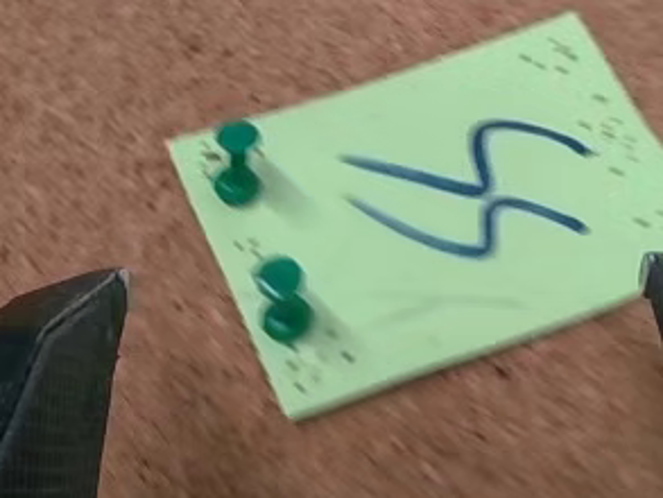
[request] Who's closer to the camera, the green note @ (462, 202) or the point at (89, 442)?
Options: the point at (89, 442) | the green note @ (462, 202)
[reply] the point at (89, 442)
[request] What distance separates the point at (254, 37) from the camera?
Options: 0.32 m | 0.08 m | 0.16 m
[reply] 0.16 m
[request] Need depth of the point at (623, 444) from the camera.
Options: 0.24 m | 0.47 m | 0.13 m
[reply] 0.13 m
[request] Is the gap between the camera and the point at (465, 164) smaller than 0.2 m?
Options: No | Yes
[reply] Yes
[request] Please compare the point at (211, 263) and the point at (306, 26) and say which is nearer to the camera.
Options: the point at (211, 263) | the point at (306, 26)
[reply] the point at (211, 263)
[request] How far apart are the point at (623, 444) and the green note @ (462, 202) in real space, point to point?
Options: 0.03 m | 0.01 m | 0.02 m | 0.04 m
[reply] 0.04 m
